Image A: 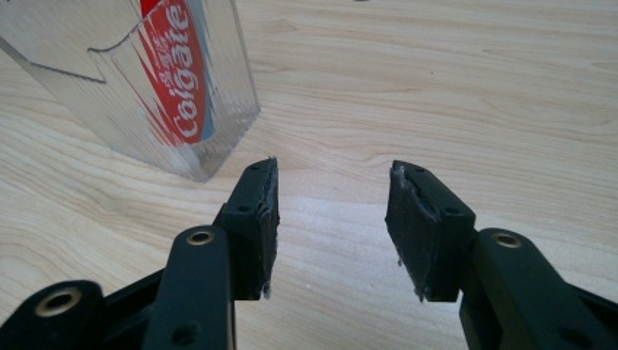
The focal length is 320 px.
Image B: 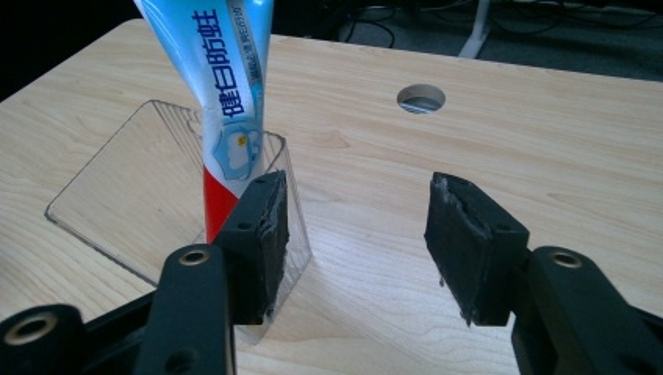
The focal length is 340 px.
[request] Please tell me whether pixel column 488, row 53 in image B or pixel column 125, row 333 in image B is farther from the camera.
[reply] pixel column 488, row 53 in image B
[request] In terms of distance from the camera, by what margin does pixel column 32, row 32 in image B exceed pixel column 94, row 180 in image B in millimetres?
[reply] 408
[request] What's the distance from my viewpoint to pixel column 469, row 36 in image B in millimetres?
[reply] 1506
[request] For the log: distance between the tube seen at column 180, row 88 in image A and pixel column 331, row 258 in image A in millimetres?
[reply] 123
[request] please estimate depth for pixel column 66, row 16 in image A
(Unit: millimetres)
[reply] 197
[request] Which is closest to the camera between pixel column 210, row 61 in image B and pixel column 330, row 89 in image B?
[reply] pixel column 210, row 61 in image B
